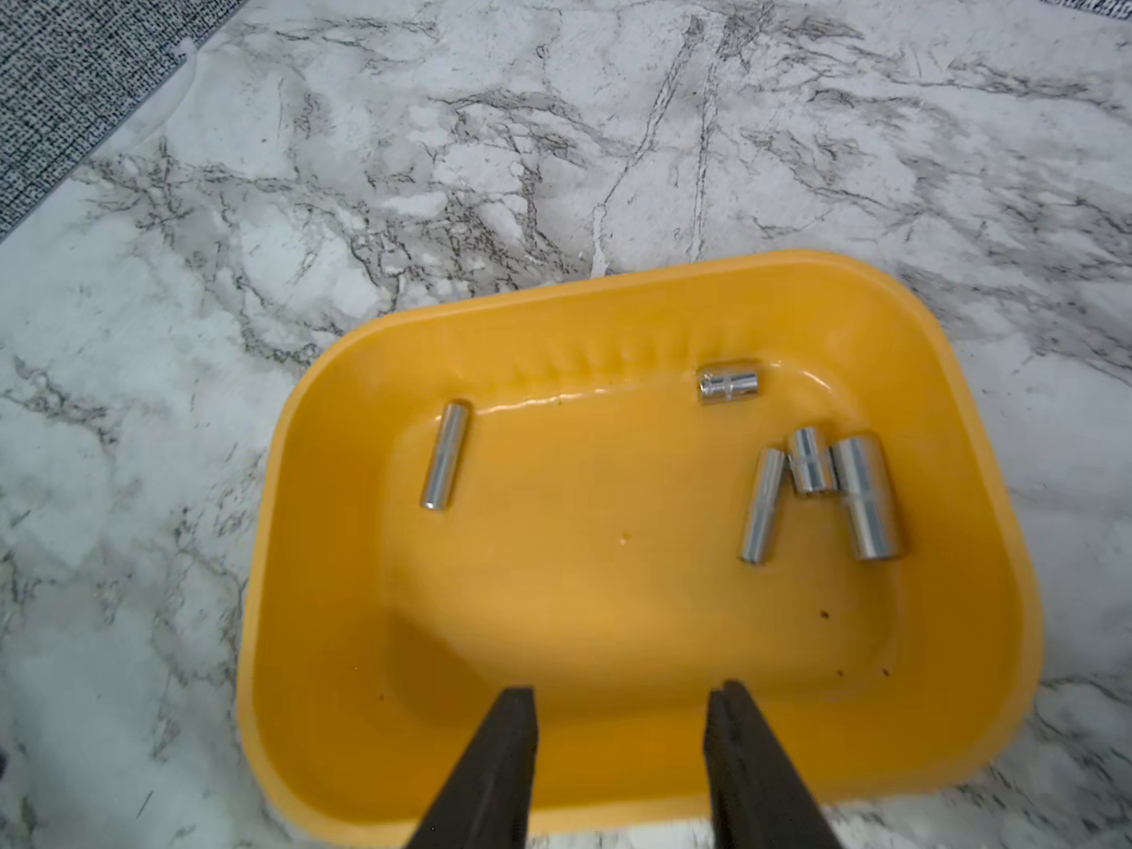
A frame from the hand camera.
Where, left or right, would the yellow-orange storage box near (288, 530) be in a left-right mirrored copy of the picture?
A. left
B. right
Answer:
B
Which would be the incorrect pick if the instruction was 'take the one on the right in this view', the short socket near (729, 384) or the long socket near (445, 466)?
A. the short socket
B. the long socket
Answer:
B
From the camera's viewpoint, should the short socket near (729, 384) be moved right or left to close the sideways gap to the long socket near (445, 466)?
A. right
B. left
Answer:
B
